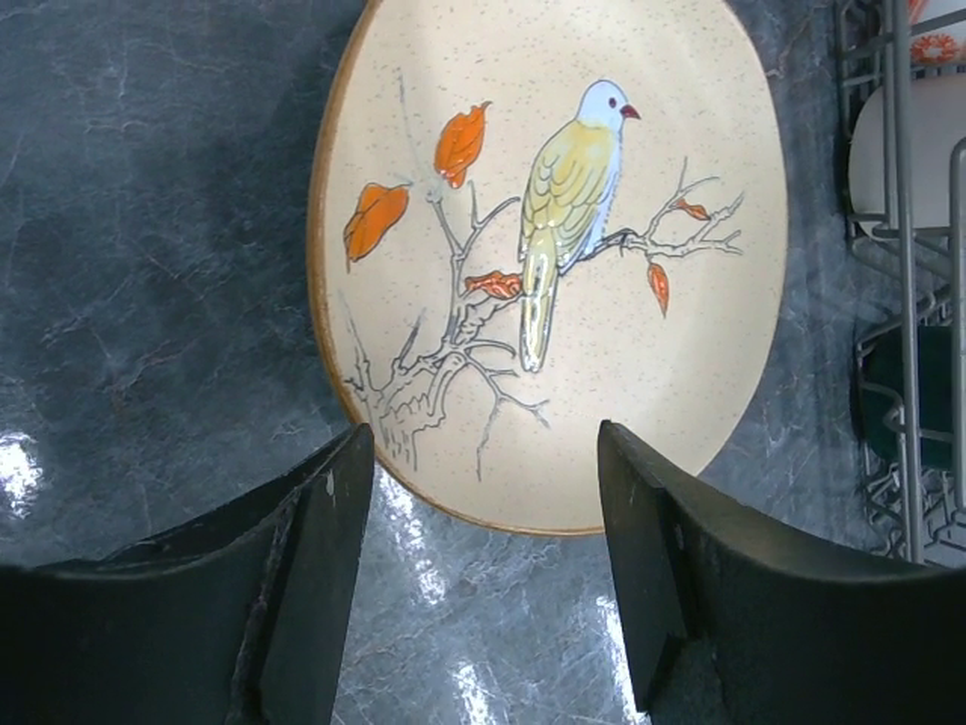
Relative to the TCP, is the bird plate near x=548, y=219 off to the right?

yes

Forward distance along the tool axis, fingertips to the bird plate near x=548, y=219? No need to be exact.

Estimated 0.08 m.

